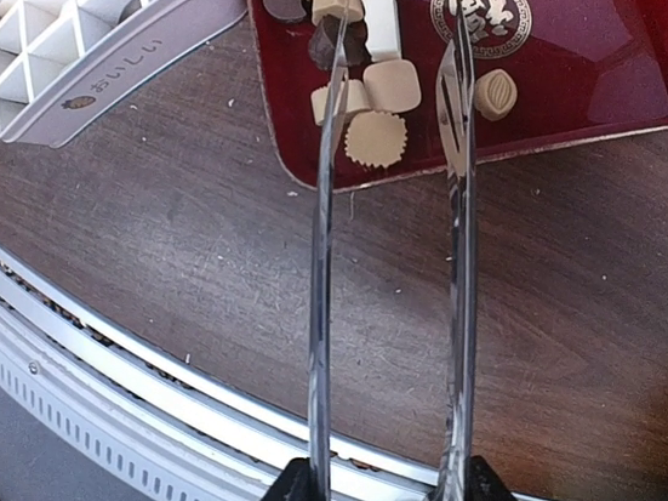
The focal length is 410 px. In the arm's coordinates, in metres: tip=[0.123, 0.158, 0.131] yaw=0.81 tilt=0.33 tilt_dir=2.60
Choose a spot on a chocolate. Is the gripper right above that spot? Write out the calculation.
Chocolate: pixel (281, 3)
Where the gripper would land: (404, 336)
Offset right in the image ≈ -0.059 m
Offset up in the image ≈ 0.180 m
Image right, in the arm's axes = (cos(yaw), sin(yaw)) = (cos(0.81), sin(0.81)) = (0.689, 0.724)
Image up, in the arm's axes = (-sin(yaw), cos(yaw)) = (-0.724, 0.689)
Move = offset right × image right + offset up × image up = -0.059 × (0.689, 0.724) + 0.180 × (-0.724, 0.689) = (-0.171, 0.081) m
Target = tip + move = (0.123, 0.158) + (-0.171, 0.081) = (-0.048, 0.239) m
Distance to move = √((-0.171)² + 0.081²) = 0.189 m
Lined up (within 0.02 m)? 0.189 ≥ 0.02, so no
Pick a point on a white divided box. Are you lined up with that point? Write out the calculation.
White divided box: pixel (81, 34)
Where the gripper would land: (404, 336)
Offset right in the image ≈ -0.165 m
Offset up in the image ≈ 0.170 m
Image right, in the arm's axes = (cos(yaw), sin(yaw)) = (cos(0.81), sin(0.81)) = (0.689, 0.724)
Image up, in the arm's axes = (-sin(yaw), cos(yaw)) = (-0.724, 0.689)
Move = offset right × image right + offset up × image up = -0.165 × (0.689, 0.724) + 0.170 × (-0.724, 0.689) = (-0.237, -0.002) m
Target = tip + move = (0.123, 0.158) + (-0.237, -0.002) = (-0.114, 0.156) m
Distance to move = √((-0.237)² + (-0.002)²) = 0.237 m
Lined up (within 0.02 m)? 0.237 ≥ 0.02, so no
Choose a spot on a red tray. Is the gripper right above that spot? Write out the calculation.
Red tray: pixel (605, 67)
Where the gripper would land: (404, 336)
Offset right in the image ≈ 0.117 m
Offset up in the image ≈ 0.148 m
Image right, in the arm's axes = (cos(yaw), sin(yaw)) = (cos(0.81), sin(0.81)) = (0.689, 0.724)
Image up, in the arm's axes = (-sin(yaw), cos(yaw)) = (-0.724, 0.689)
Move = offset right × image right + offset up × image up = 0.117 × (0.689, 0.724) + 0.148 × (-0.724, 0.689) = (-0.027, 0.187) m
Target = tip + move = (0.123, 0.158) + (-0.027, 0.187) = (0.096, 0.345) m
Distance to move = √((-0.027)² + 0.187²) = 0.189 m
Lined up (within 0.02 m)? 0.189 ≥ 0.02, so no
